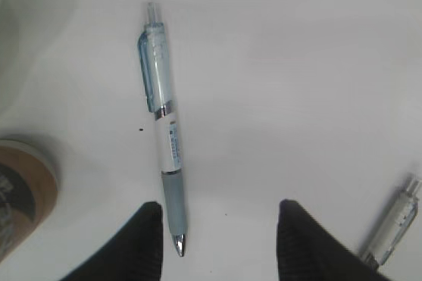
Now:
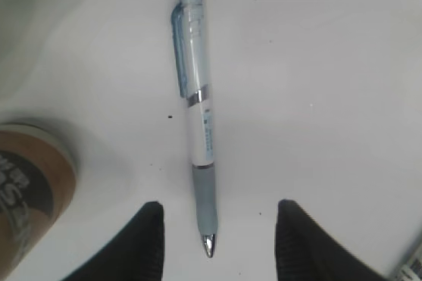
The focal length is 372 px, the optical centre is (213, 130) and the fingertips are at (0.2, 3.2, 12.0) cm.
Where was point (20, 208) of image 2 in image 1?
[4, 209]
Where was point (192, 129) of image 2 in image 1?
[160, 139]
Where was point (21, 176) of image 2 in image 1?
[6, 182]
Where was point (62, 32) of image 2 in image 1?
[46, 57]
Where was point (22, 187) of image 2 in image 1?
[6, 191]
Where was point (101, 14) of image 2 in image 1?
[79, 40]
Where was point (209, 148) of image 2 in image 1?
[176, 156]
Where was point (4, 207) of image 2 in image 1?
out of view
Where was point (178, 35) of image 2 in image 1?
[144, 58]
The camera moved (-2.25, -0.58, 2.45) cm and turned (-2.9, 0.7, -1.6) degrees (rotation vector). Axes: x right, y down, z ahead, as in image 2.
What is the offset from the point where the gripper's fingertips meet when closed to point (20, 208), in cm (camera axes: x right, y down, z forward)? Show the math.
Same point in image 1: (4, 209)
Lens distortion: small
Corrected for the turn = (4, 209) rotated by (2.9, -0.7, 1.6) degrees = (-2, 184)
Parallax in y = 184 - 208 = -24 px
Pixels from centre = 184 - 130 = 54 px
Depth = (focal length * move down - pixels from centre * move ahead) / parallax = (372 * (-0.58) - 54 * 2.45) / (-24) = (-215.76 - 132.3) / (-24) = -348.06 / (-24) = 14.5 cm
Right of the camera = (x - centre x) * depth / focal length = (20 - 213) * 14.5 / 372 = -7.5 cm
Down from the camera = (y - centre y) * depth / focal length = (208 - 130) * 14.5 / 372 = 3.0 cm
From the fingertips = (right, down, depth) - fingertips = (-7.5, 3.0, 14.5) - (0.2, 3.2, 12.0) = (-7.7, -0.2, 2.5) cm
Between the fingers? no
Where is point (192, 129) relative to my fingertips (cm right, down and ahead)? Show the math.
Same point in image 1: (160, 139)
Lens distortion: small
Corrected for the turn = (160, 139) rotated by (2.9, -0.7, 1.6) degrees = (155, 119)
Parallax in x = 155 - 192 = -37 px
Pixels from centre = 155 - 213 = -58 px
Depth = (focal length * move right - pixels from centre * move ahead) / parallax = (372 * (-2.25) - (-58) * 2.45) / (-37) = (-837 - (-142.1)) / (-37) = -694.9 / (-37) = 18.8 cm
Right of the camera = (x - centre x) * depth / focal length = (192 - 213) * 18.8 / 372 = -1.1 cm
Down from the camera = (y - centre y) * depth / focal length = (129 - 130) * 18.8 / 372 = -0.1 cm
From the fingertips = (right, down, depth) - fingertips = (-1.1, -0.1, 18.8) - (0.2, 3.2, 12.0) = (-1.3, -3.3, 6.8) cm
Between the fingers? no
